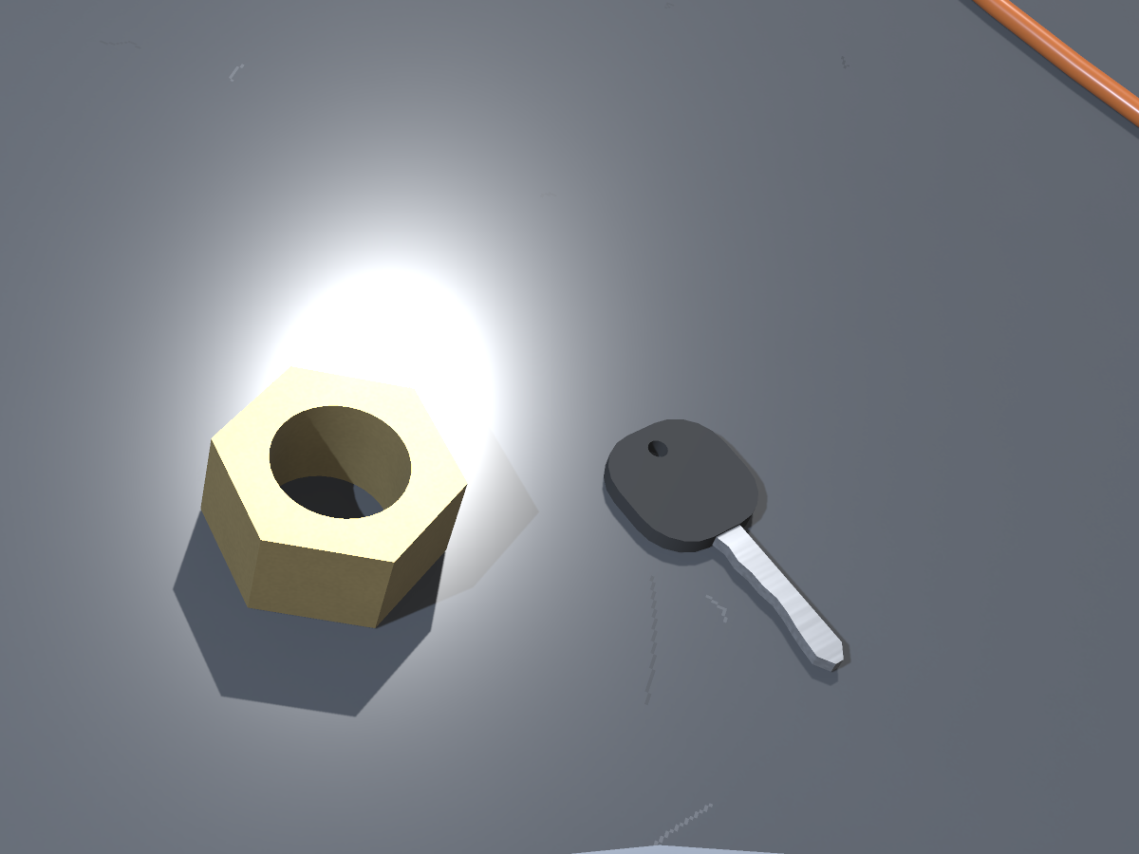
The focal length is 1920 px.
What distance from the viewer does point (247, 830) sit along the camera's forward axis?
30.5cm

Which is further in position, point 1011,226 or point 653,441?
point 1011,226

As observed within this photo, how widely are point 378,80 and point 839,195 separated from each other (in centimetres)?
10.7

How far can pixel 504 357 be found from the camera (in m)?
0.382

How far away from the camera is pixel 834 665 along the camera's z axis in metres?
0.350

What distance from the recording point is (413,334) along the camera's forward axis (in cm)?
38.0

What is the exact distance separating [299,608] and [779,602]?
0.089m

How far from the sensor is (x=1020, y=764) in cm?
34.9

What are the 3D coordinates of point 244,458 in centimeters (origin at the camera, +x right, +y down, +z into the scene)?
(-5.5, 0.5, 32.5)

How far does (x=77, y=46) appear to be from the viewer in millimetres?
410

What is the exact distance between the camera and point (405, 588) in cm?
33.8

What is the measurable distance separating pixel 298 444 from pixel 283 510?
24 millimetres

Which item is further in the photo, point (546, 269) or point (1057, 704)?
point (546, 269)

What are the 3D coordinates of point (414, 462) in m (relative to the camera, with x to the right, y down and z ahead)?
(-0.027, 0.006, 0.334)

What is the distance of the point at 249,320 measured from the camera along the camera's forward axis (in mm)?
372

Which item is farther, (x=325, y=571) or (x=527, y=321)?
(x=527, y=321)

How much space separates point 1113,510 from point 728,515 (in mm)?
87
